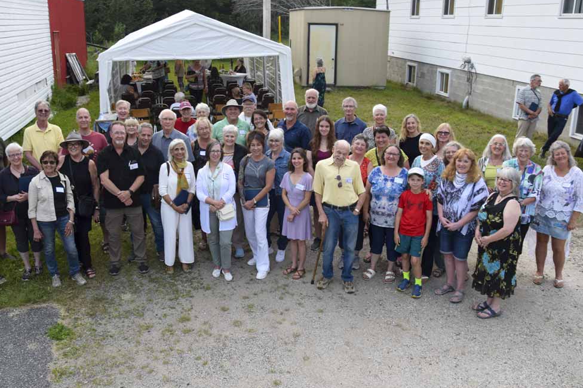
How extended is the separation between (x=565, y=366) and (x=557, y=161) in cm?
207

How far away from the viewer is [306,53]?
788 inches

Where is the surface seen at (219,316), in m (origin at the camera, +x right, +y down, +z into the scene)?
(-0.71, 1.21, 5.38)

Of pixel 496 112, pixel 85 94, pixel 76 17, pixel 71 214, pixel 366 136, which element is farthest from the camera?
pixel 76 17

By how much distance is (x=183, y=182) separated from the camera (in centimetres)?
603

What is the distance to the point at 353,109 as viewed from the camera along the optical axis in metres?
7.06

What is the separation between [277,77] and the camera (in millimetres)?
13871

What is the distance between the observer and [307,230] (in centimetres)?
612

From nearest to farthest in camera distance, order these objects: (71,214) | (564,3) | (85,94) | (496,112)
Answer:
1. (71,214)
2. (564,3)
3. (496,112)
4. (85,94)

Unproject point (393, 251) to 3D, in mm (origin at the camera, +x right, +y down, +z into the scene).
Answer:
(1140, 635, 6099)

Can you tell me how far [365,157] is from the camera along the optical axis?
6.23m

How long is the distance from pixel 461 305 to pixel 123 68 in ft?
51.2

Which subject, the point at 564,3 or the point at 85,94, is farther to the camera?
the point at 85,94

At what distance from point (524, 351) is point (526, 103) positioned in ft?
25.0

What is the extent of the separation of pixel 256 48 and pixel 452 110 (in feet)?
28.4

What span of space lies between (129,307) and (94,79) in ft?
54.5

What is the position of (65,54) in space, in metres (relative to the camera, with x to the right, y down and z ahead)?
(-8.11, -5.00, 19.42)

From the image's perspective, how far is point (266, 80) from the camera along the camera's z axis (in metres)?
16.1

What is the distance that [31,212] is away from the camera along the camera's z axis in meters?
5.52

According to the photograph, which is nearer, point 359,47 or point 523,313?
point 523,313

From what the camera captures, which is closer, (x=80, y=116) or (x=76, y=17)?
(x=80, y=116)

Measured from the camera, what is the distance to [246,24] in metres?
40.8

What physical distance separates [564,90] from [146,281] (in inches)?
344
